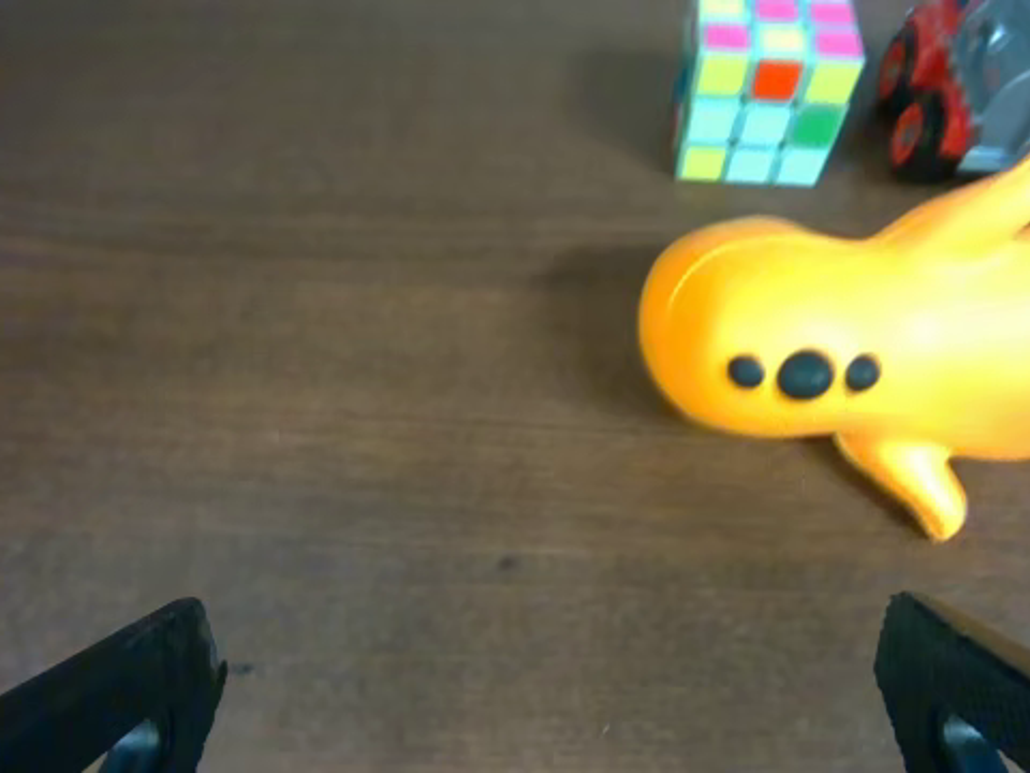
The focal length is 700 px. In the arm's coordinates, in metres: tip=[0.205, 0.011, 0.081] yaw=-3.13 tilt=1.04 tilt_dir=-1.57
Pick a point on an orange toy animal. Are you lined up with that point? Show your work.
Orange toy animal: at (921, 342)
Spot straight below the gripper: (546, 727)
Gap right in the image ≈ 0.092 m
Gap up in the image ≈ 0.080 m
Image right, in the arm's axes = (cos(yaw), sin(yaw)) = (cos(-3.13), sin(-3.13)) = (-1.000, -0.012)
Image up, in the arm's axes = (-sin(yaw), cos(yaw)) = (0.012, -1.000)
Move = gap right × image right + gap up × image up = 0.092 × (-1.000, -0.012) + 0.080 × (0.012, -1.000) = (-0.091, -0.081) m
Goal = tip + move = (0.205, 0.011) + (-0.091, -0.081) = (0.114, -0.070) m
Distance to move = √((-0.091)² + (-0.081)²) = 0.122 m
Lined up (within 0.02 m)? 0.122 ≥ 0.02, so no
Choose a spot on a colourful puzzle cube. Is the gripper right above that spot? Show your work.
Colourful puzzle cube: at (769, 86)
Spot straight below the gripper: (546, 727)
Gap right in the image ≈ 0.076 m
Gap up in the image ≈ 0.198 m
Image right, in the arm's axes = (cos(yaw), sin(yaw)) = (cos(-3.13), sin(-3.13)) = (-1.000, -0.012)
Image up, in the arm's axes = (-sin(yaw), cos(yaw)) = (0.012, -1.000)
Move = gap right × image right + gap up × image up = 0.076 × (-1.000, -0.012) + 0.198 × (0.012, -1.000) = (-0.074, -0.199) m
Goal = tip + move = (0.205, 0.011) + (-0.074, -0.199) = (0.131, -0.188) m
Distance to move = √((-0.074)² + (-0.199)²) = 0.212 m
Lined up (within 0.02 m)? 0.212 ≥ 0.02, so no
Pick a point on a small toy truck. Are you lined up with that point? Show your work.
Small toy truck: at (1018, 86)
Spot straight below the gripper: (546, 727)
Gap right in the image ≈ 0.152 m
Gap up in the image ≈ 0.182 m
Image right, in the arm's axes = (cos(yaw), sin(yaw)) = (cos(-3.13), sin(-3.13)) = (-1.000, -0.012)
Image up, in the arm's axes = (-sin(yaw), cos(yaw)) = (0.012, -1.000)
Move = gap right × image right + gap up × image up = 0.152 × (-1.000, -0.012) + 0.182 × (0.012, -1.000) = (-0.150, -0.184) m
Goal = tip + move = (0.205, 0.011) + (-0.150, -0.184) = (0.055, -0.173) m
Distance to move = √((-0.150)² + (-0.184)²) = 0.237 m
Lined up (within 0.02 m)? 0.237 ≥ 0.02, so no
